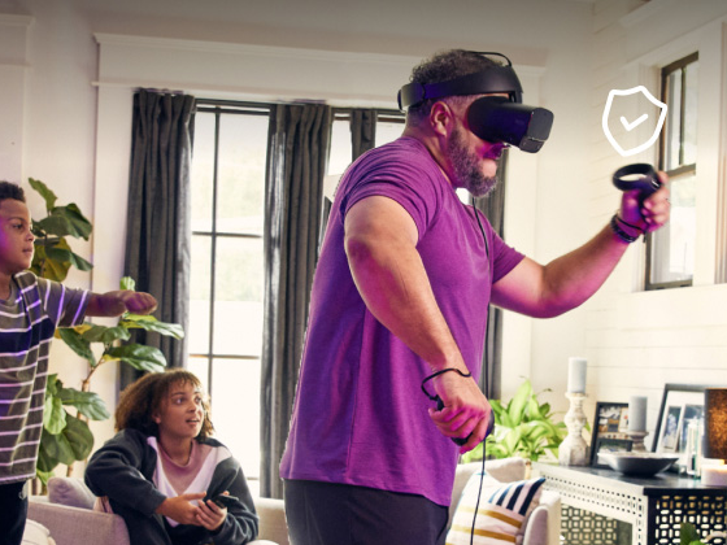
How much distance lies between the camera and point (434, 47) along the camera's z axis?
5.76m

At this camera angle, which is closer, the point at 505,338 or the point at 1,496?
the point at 1,496

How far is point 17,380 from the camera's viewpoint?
2413 mm

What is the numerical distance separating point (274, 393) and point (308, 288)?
1.81ft

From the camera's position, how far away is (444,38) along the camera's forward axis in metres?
5.78

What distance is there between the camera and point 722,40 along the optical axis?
15.1 ft

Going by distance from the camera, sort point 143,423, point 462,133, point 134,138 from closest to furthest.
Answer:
point 462,133 < point 143,423 < point 134,138

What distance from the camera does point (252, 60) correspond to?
5.64m

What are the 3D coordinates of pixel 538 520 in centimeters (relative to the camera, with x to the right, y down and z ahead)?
(54, 77, 339)

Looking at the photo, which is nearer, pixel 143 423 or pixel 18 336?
pixel 18 336

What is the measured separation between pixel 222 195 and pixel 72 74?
938 mm

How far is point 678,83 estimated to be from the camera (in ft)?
17.1

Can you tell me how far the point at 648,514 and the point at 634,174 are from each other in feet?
7.79

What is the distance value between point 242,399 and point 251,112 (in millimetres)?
1480

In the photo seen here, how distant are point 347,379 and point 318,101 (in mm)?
4550

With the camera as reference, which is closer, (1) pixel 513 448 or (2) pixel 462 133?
(2) pixel 462 133

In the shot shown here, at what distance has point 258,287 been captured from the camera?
5.75 meters

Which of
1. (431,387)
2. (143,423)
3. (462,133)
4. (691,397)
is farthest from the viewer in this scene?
(691,397)

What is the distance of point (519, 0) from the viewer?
19.3 ft

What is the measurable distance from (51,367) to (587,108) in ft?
9.92

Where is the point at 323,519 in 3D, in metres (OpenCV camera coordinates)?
(-0.04, 0.28, 1.25)

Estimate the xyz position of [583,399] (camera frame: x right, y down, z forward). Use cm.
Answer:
(101, 58, 505)

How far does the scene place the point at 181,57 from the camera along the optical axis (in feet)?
18.2
